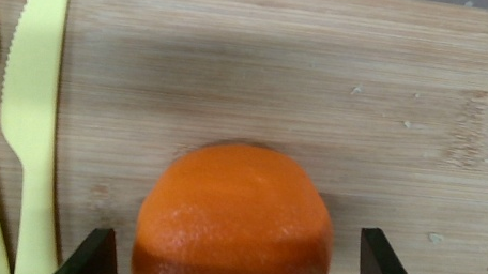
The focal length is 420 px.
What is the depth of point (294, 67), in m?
0.175
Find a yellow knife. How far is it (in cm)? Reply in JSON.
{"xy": [33, 128], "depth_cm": 16.9}
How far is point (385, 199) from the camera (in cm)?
19.0
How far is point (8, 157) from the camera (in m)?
0.172
